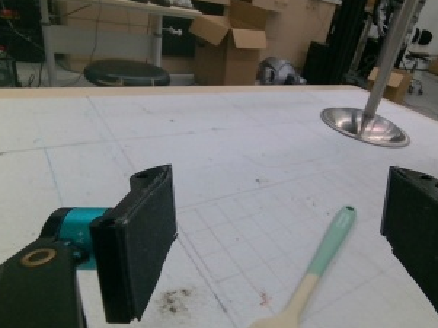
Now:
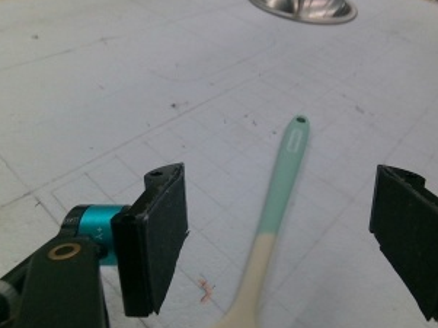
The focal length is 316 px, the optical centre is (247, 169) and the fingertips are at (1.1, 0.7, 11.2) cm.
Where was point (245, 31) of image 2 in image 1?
[316, 140]
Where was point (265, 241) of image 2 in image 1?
[311, 278]
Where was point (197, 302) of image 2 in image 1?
[258, 304]
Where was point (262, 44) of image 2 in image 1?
[328, 152]
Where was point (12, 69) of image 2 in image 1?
[156, 137]
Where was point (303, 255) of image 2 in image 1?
[337, 298]
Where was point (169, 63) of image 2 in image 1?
[257, 152]
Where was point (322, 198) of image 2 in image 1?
[358, 265]
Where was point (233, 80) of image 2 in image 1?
[302, 172]
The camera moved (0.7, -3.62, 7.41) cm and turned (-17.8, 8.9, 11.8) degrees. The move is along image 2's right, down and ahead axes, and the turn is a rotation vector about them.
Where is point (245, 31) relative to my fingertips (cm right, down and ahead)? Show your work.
In image 1: (316, 140)
Lens distortion: small
Without the rotation = (316, 140) rotated by (17.8, -8.9, -11.8) degrees = (251, 27)
Parallax in x = 251 − 245 = 6 px, too small to triangulate
Estimated depth ≈ 33.0 cm
Right of the camera = (x − centre x) × depth / focal length = (245 − 247) × 33.0 / 316 = -0.2 cm
Down from the camera = (y − centre y) × depth / focal length = (31 − 169) × 33.0 / 316 = -14.4 cm
From the fingertips = (right, down, depth) − fingertips = (-0.2, -14.4, 33.0) − (1.1, 0.7, 11.2) = (-1.3, -15.1, 21.8) cm
Between the fingers? no
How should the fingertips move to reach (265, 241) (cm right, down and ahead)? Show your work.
In image 1: (311, 278)
Lens distortion: small
Without the rotation = (311, 278) rotated by (17.8, -8.9, -11.8) degrees = (269, 166)
Parallax in y = 166 − 241 = -75 px
Pixels from centre = 166 − 169 = -3 px
Depth = (focal length × move down − pixels from centre × move ahead) / parallax = (316 × (-3.62) − (-3) × 7.41) / (-75) = (-1143.92 − (-22.23)) / (-75) = -1121.69 / (-75) = 15.0 cm
Right of the camera = (x − centre x) × depth / focal length = (265 − 247) × 15.0 / 316 = 0.9 cm
Down from the camera = (y − centre y) × depth / focal length = (241 − 169) × 15.0 / 316 = 3.4 cm
From the fingertips = (right, down, depth) − fingertips = (0.9, 3.4, 15.0) − (1.1, 0.7, 11.2) = (-0.2, 2.7, 3.8) cm
Between the fingers? no
